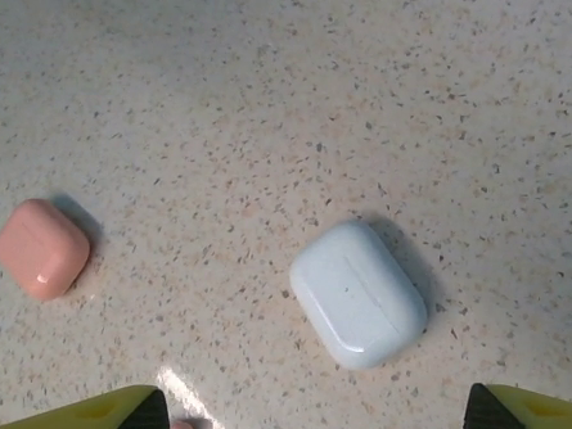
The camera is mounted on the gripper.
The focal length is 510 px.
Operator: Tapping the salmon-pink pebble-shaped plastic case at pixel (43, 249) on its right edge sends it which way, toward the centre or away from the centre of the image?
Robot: away from the centre
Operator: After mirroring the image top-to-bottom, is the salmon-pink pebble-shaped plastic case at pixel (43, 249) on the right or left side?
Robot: left
